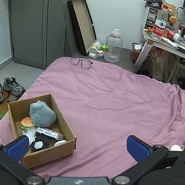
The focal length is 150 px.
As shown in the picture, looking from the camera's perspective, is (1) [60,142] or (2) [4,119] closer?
(1) [60,142]

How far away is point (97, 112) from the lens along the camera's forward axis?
0.59m

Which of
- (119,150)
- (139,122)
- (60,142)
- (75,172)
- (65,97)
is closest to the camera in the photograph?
(75,172)

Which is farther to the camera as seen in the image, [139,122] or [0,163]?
[139,122]

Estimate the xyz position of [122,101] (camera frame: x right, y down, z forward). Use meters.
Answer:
(0.136, 0.041, 0.664)

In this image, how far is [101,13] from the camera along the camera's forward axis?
1189mm

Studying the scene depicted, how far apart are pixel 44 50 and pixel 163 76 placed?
4.059 feet

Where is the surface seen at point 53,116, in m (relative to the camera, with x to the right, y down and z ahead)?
(-0.124, 0.076, 0.467)

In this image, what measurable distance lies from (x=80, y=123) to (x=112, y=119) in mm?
124

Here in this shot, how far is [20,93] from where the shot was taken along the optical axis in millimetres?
1213

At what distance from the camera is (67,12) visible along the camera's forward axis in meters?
0.88

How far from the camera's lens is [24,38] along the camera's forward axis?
1504mm

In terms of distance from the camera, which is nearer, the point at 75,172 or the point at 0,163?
the point at 0,163

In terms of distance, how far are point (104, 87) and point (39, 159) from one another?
46.6 cm

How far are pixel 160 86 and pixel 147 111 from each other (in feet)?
0.82

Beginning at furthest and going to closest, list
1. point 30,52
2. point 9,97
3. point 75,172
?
point 30,52, point 9,97, point 75,172

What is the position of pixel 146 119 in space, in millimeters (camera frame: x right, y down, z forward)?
(224, 110, 581)

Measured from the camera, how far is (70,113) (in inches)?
22.32

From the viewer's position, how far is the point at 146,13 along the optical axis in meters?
0.99

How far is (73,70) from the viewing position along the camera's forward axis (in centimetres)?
79.4

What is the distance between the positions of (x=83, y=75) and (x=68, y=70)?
9.2 centimetres

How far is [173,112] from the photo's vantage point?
0.63 metres

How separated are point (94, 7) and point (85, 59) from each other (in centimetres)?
63.8
